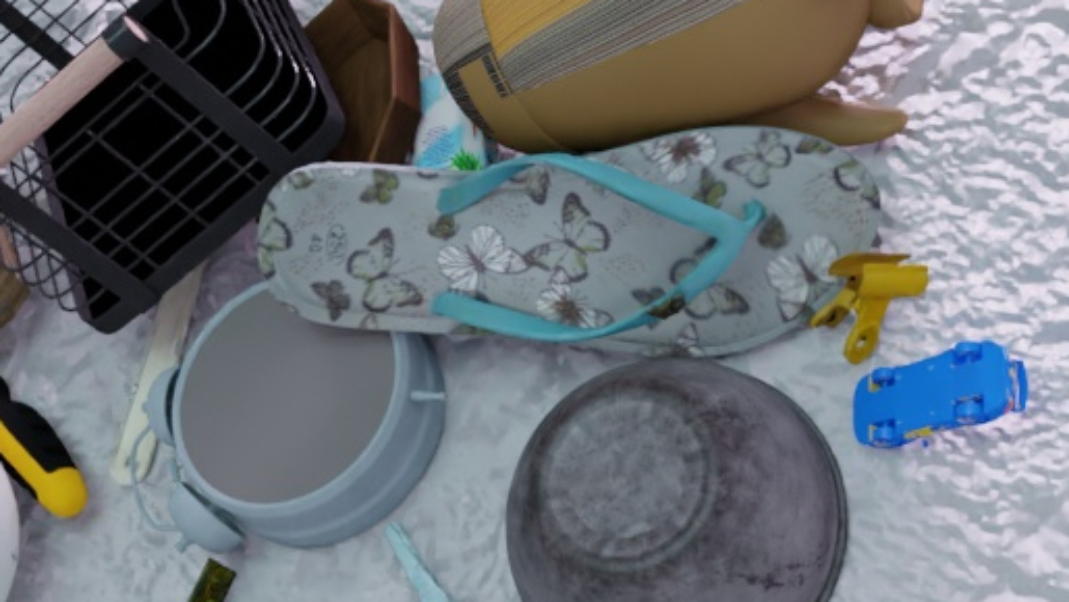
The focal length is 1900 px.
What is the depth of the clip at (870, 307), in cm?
78.5
